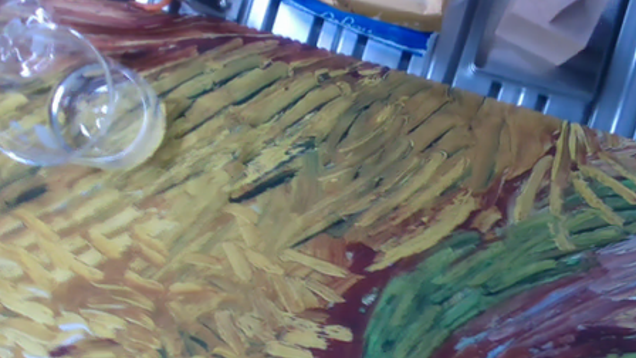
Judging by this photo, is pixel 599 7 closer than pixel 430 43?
Yes

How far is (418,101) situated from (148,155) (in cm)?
22.8

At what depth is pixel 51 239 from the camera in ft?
1.802

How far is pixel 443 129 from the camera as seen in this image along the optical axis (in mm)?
528

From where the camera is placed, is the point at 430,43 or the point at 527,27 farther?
the point at 430,43

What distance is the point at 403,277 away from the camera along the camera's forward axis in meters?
0.526

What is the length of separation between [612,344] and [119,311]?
0.408 m

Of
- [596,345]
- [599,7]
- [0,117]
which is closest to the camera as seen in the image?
[599,7]

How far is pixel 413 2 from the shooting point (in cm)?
45.8

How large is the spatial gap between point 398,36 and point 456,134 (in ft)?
0.306

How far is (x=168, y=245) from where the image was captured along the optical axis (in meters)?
0.542

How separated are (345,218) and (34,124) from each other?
0.865 ft

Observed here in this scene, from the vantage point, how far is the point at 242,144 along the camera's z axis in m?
0.540

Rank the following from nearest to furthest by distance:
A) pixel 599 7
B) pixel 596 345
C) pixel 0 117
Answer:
pixel 599 7, pixel 596 345, pixel 0 117

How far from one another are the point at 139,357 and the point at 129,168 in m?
0.157

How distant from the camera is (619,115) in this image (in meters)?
0.519

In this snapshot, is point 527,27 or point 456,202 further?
point 456,202

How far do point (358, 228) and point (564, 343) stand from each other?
0.194 meters

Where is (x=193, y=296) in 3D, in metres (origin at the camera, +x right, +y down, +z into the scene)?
(-0.103, 0.098, 0.538)

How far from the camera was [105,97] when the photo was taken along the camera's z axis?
0.539 metres

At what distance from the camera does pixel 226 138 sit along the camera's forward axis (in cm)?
54.1

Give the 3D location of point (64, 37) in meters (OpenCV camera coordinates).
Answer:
(-0.195, -0.108, 0.514)

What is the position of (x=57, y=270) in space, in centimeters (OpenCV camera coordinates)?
(-21.7, 7.7, 54.8)
